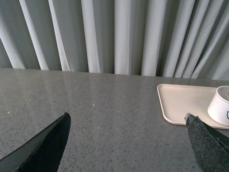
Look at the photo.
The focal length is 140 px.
Q: Ignoring left-right and up-down, how far ahead of the fingers along the tool axis is the mug at (220, 109)?
A) 40cm
B) 23cm
C) 13cm
D) 71cm
A: B
Q: so is the mug at (220, 109) left of the tool tip or what
A) Yes
B) No
A: B
